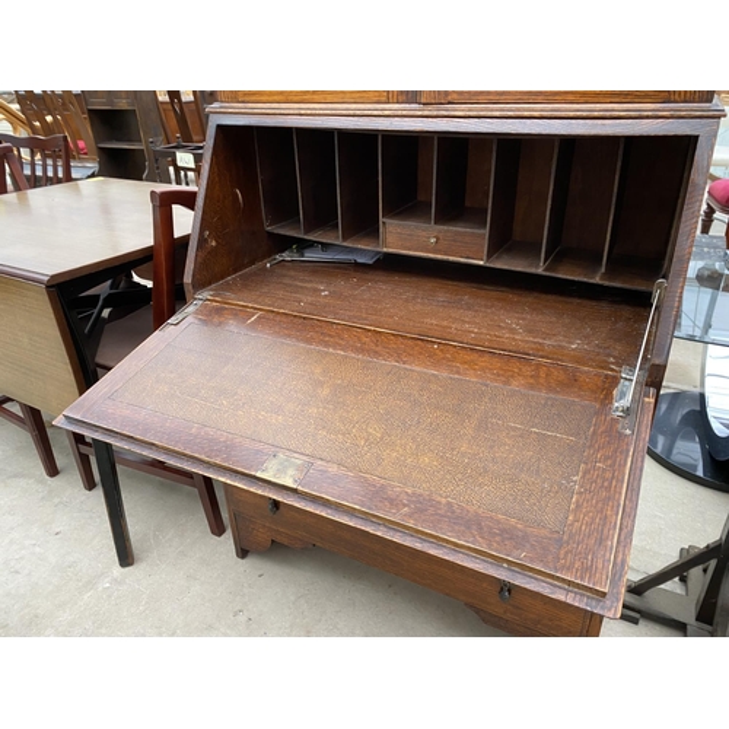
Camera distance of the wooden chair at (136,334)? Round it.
1.8 meters
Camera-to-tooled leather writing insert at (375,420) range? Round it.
1.1 meters
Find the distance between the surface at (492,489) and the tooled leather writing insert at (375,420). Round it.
0.2 meters
